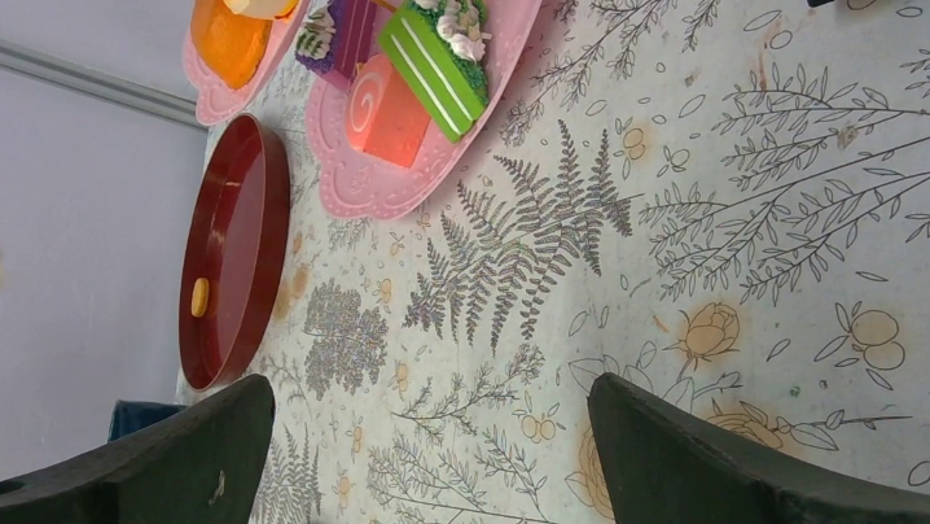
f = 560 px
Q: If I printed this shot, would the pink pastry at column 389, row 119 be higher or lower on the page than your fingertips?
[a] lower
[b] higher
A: [b] higher
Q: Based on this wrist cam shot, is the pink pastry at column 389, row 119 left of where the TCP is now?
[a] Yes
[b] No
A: [a] Yes
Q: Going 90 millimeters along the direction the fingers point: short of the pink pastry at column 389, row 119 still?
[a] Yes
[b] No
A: [a] Yes
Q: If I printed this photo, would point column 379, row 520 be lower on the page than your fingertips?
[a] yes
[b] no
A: [a] yes
